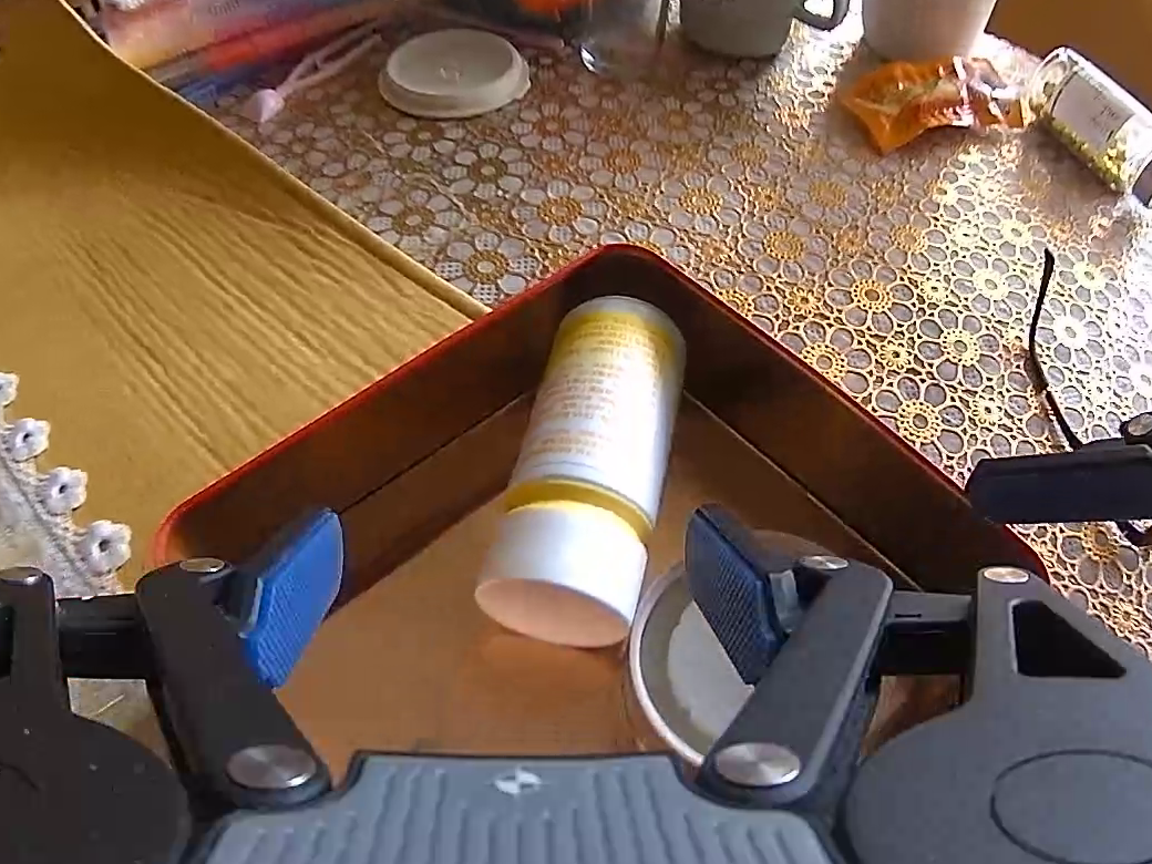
Q: Look at the orange tray seen at (x=802, y=384): is the white-and-yellow bottle to its left or its right in the photo?
A: left
Q: Is the white-and-yellow bottle too wide to fit between the fingers when they open to 100 mm?
A: no
